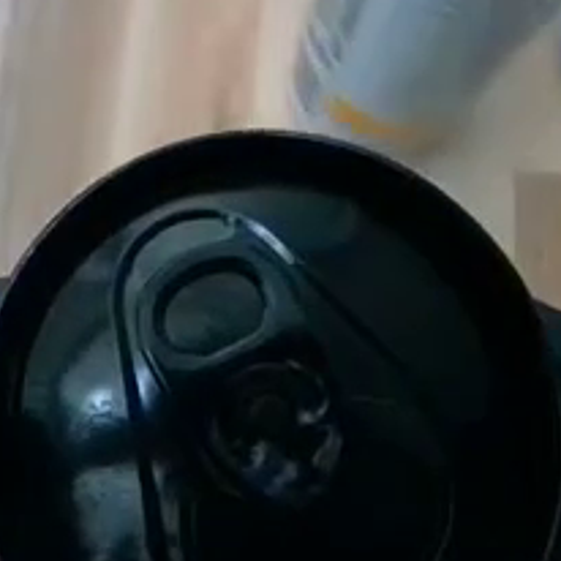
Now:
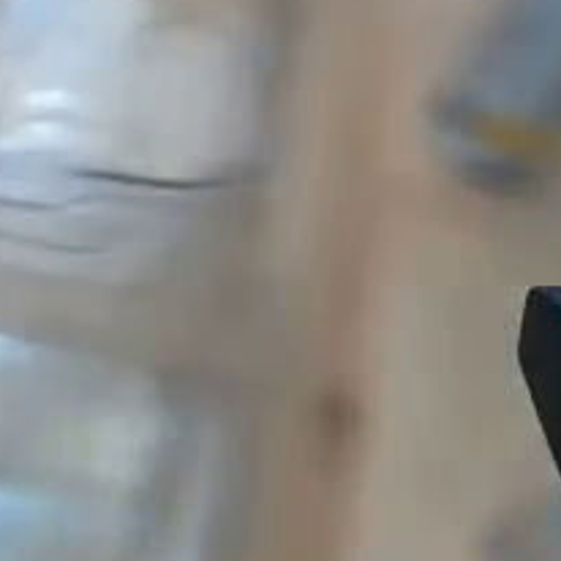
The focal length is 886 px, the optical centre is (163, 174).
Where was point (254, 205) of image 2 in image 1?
hidden
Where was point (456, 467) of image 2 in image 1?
out of view
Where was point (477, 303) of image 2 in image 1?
hidden
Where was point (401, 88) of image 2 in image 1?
[259, 35]
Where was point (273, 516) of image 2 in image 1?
out of view
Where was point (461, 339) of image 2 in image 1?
hidden
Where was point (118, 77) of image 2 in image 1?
out of view
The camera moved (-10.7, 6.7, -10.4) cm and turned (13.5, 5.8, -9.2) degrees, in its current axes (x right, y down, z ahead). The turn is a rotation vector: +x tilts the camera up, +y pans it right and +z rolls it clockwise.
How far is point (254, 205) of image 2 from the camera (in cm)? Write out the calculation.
In image 1: hidden, so can't triangulate
Depth ≈ 37.0 cm
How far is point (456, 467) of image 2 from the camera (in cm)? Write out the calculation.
In image 1: out of view, so can't triangulate
Depth ≈ 33.1 cm
